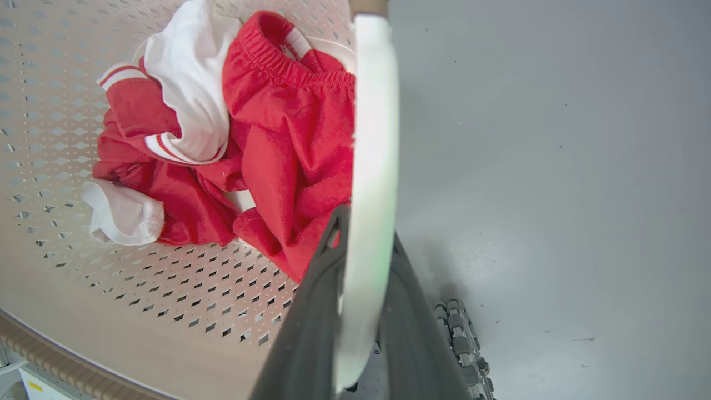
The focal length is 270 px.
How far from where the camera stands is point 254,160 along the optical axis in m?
0.192

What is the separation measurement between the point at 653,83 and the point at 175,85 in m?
0.537

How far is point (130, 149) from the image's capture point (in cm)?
22.2

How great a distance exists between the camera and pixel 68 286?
0.624 ft

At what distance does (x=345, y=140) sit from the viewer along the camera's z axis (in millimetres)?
193

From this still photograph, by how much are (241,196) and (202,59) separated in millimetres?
119

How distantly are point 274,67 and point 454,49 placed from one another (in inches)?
10.21

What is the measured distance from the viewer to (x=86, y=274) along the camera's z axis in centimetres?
20.3

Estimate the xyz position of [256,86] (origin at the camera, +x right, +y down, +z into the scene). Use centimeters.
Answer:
(-6.9, -8.0, 19.6)

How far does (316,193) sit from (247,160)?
0.056 meters

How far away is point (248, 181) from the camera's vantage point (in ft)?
0.646

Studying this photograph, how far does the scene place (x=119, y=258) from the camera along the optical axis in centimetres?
22.2

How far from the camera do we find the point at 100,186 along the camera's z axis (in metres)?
0.214

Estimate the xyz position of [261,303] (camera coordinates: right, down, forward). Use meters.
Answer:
(-0.071, 0.082, 0.212)

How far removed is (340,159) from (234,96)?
90 millimetres

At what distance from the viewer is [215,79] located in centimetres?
20.8

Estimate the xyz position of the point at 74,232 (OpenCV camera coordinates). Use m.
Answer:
(-0.229, 0.028, 0.216)
